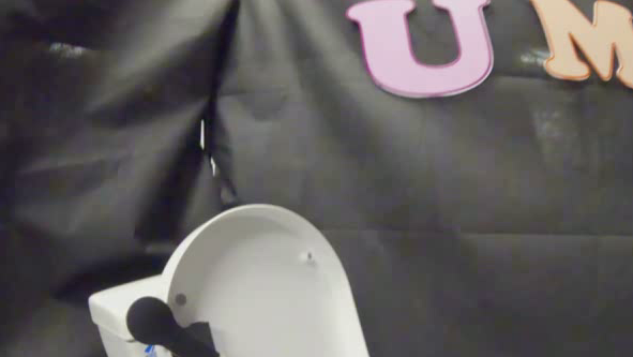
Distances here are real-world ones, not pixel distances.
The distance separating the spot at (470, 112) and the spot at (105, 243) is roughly 77.1 cm.
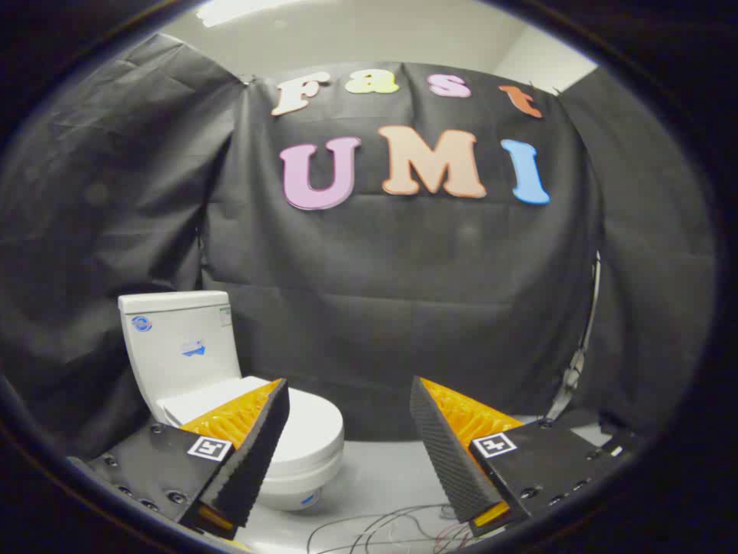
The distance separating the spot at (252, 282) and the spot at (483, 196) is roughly 83.3 cm.
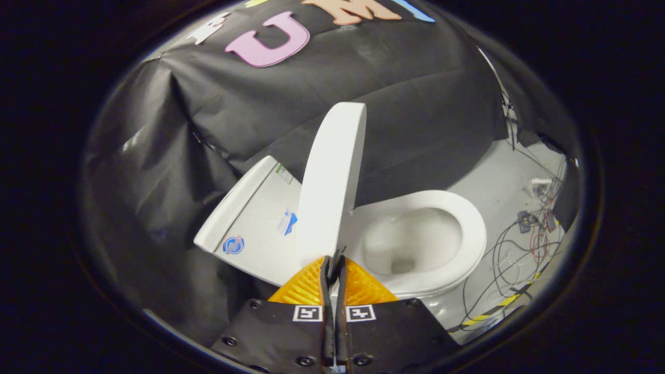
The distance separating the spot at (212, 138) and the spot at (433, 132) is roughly 93.4 cm.
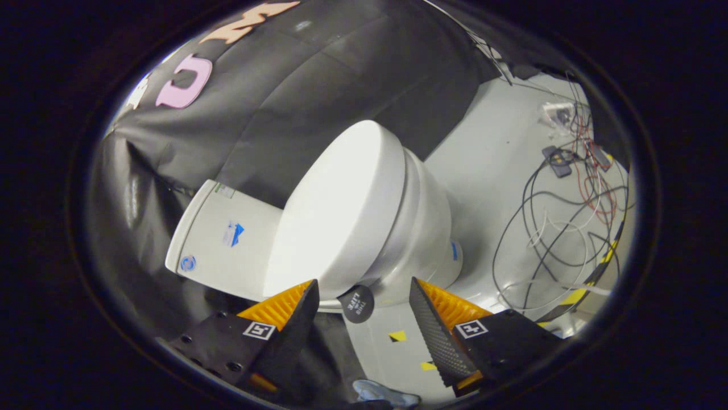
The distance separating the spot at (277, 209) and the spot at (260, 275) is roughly 25.0 cm.
